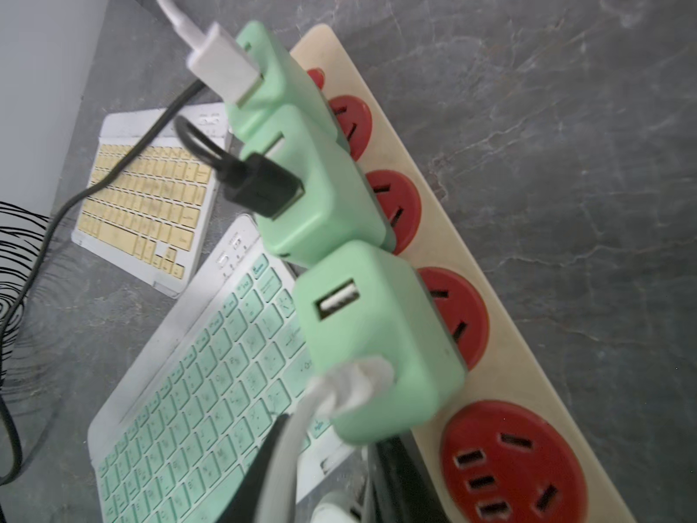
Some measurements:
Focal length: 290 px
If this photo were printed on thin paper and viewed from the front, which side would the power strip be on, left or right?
right
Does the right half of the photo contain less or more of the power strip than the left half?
more
